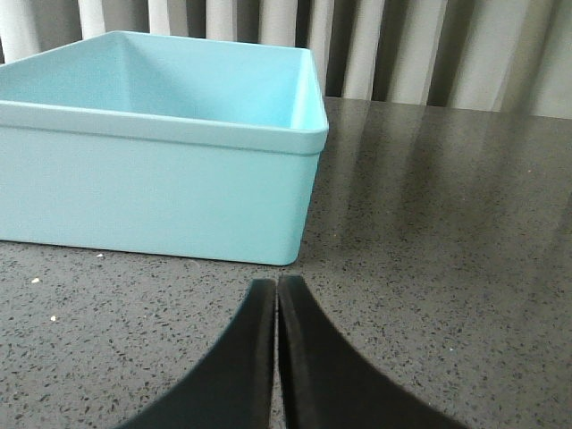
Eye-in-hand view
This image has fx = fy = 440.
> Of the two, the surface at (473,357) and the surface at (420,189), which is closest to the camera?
surface at (473,357)
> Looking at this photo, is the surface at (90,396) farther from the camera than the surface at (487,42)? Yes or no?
No.
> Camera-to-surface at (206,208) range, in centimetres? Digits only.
28.2
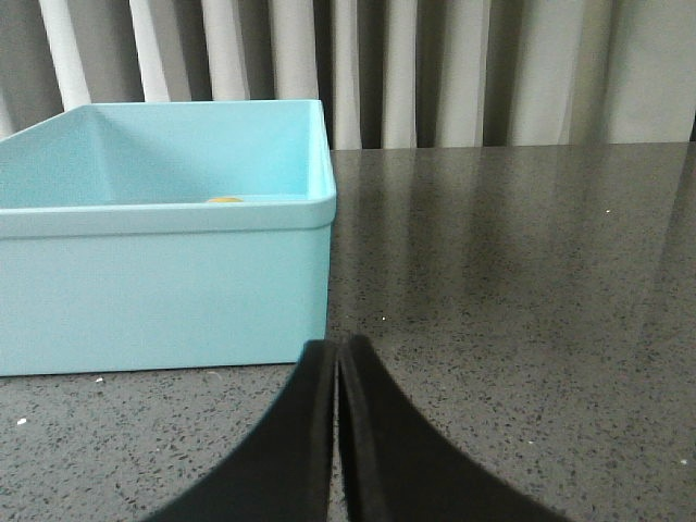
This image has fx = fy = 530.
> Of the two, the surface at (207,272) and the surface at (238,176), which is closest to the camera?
surface at (207,272)
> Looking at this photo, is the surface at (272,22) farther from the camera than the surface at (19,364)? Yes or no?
Yes.
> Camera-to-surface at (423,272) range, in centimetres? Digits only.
42.1
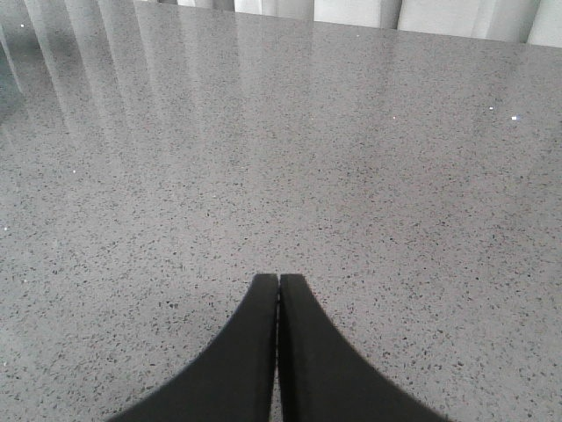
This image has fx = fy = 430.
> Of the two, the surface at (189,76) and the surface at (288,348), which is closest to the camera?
surface at (288,348)
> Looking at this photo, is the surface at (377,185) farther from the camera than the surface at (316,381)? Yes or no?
Yes.
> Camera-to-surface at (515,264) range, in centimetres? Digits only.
34.3
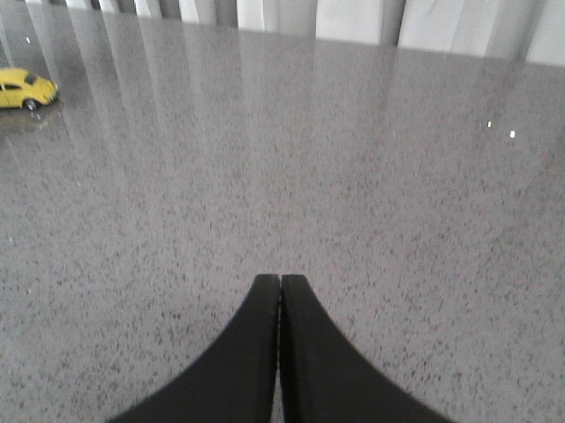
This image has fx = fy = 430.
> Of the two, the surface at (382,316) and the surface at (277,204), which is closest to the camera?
surface at (382,316)
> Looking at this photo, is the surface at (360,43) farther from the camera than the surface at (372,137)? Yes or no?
Yes.
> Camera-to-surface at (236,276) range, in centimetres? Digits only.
35.0
